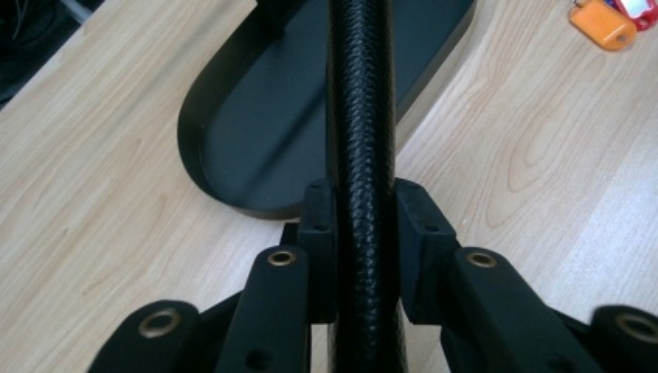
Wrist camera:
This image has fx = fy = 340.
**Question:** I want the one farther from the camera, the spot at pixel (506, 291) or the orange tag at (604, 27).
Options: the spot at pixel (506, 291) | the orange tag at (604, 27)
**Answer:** the orange tag at (604, 27)

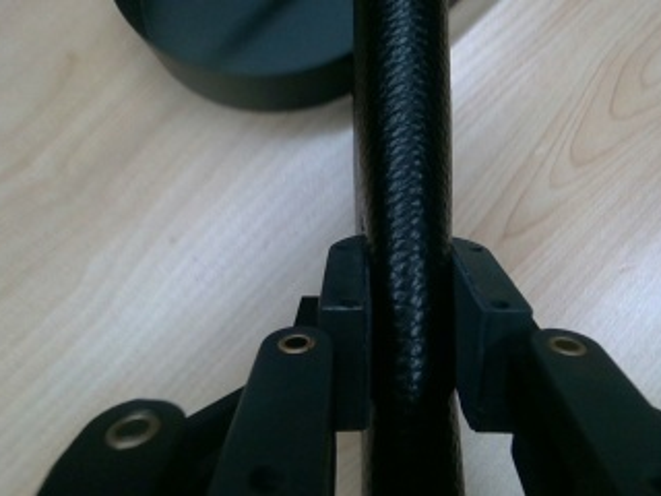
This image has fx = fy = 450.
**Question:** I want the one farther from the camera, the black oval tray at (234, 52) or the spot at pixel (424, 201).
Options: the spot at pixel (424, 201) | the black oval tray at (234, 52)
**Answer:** the black oval tray at (234, 52)

